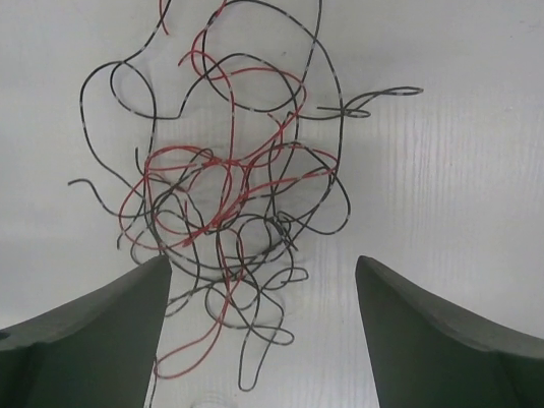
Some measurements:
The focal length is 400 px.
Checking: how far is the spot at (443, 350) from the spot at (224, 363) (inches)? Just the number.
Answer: 9.3
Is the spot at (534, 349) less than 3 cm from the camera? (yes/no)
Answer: No.
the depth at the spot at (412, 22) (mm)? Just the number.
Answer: 229
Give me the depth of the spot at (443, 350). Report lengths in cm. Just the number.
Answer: 7.8
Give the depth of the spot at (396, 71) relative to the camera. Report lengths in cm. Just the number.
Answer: 23.4
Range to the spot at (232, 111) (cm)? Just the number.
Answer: 25.1
